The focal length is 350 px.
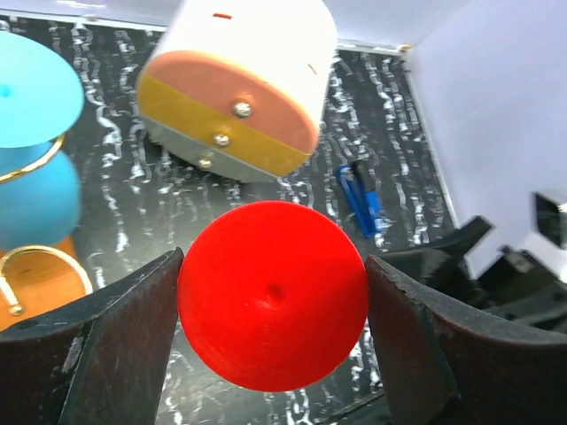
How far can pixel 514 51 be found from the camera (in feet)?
2.326

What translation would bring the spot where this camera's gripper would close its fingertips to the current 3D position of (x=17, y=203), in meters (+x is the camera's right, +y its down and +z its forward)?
(-0.182, -0.027, 0.093)

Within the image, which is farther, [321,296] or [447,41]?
[447,41]

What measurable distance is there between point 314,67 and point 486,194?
1.949 feet

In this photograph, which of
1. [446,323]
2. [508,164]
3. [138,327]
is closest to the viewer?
[446,323]

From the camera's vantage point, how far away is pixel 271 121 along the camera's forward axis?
405mm

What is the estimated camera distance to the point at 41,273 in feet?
1.384

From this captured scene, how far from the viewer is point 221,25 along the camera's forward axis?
0.358m

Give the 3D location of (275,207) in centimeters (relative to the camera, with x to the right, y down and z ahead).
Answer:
(-0.1, -0.3, 13.3)

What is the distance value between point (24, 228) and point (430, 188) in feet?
2.546

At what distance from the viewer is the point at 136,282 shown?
0.340ft

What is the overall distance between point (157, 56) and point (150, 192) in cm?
21.9

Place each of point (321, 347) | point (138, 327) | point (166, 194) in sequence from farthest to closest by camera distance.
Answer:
point (166, 194)
point (321, 347)
point (138, 327)

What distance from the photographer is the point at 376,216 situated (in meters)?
0.660

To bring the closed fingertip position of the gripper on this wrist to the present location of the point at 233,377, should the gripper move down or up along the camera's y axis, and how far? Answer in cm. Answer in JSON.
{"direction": "down", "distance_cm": 4.3}

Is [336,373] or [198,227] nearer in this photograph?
[198,227]

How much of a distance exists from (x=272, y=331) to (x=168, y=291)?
42 millimetres

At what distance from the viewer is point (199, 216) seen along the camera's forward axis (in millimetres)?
549

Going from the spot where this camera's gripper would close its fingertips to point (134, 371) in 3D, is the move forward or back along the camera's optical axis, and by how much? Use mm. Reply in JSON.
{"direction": "back", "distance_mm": 52}

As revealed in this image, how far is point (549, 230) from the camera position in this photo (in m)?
0.284

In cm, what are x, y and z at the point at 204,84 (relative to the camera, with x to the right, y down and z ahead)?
(-7.9, -14.1, 37.4)

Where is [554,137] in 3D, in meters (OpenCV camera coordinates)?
(0.538, -0.150, 0.666)

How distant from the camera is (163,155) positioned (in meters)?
0.546

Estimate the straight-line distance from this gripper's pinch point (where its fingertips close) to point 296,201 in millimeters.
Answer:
488

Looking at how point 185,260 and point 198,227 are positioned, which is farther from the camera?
point 198,227

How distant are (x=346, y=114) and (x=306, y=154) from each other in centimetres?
34.1

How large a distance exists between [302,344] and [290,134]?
321mm
